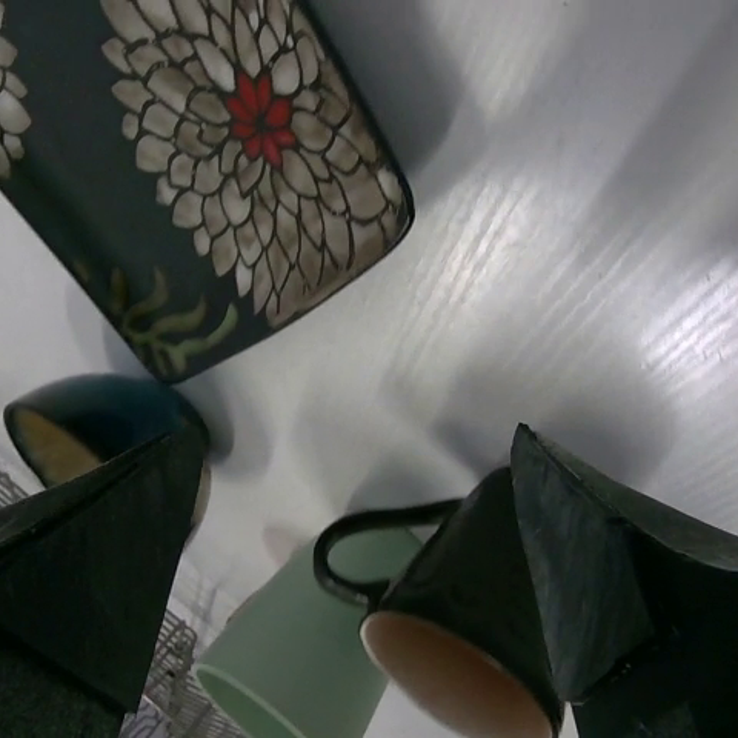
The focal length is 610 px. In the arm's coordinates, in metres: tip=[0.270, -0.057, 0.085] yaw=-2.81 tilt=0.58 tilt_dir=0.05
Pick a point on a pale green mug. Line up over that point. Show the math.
Pale green mug: at (289, 672)
Where the gripper would land: (484, 292)
Error right in the image ≈ -0.025 m
Error up in the image ≈ -0.137 m
Image right, in the arm's axes = (cos(yaw), sin(yaw)) = (cos(-2.81), sin(-2.81)) = (-0.946, -0.326)
Image up, in the arm's axes = (-sin(yaw), cos(yaw)) = (0.326, -0.946)
Move = error right * image right + error up * image up = -0.025 * (-0.946, -0.326) + (-0.137) * (0.326, -0.946) = (-0.021, 0.138) m
Goal = tip + move = (0.270, -0.057) + (-0.021, 0.138) = (0.249, 0.081) m
Distance to move = sqrt((-0.021)^2 + 0.138^2) = 0.140 m
Already lined up (within 0.02 m)? 0.140 >= 0.02, so no
